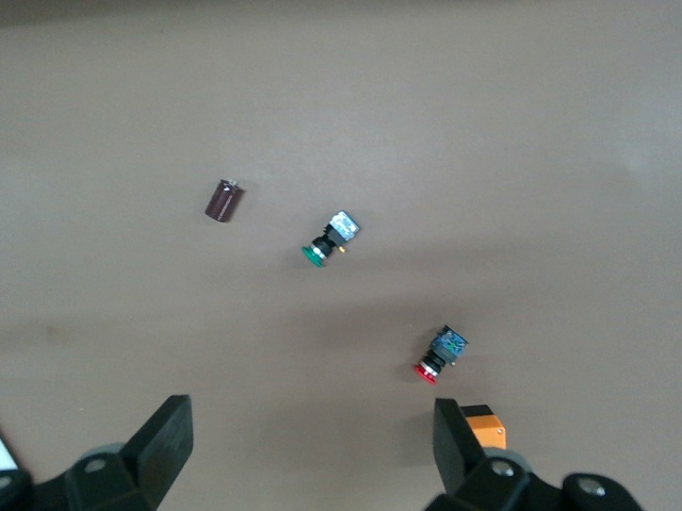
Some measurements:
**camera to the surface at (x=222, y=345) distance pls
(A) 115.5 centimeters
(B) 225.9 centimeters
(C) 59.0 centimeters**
(C)

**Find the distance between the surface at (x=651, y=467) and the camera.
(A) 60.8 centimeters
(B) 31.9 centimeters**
(A)

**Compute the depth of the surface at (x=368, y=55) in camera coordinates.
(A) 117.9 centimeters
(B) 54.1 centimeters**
(B)

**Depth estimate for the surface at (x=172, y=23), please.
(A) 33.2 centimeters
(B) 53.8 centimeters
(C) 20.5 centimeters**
(B)

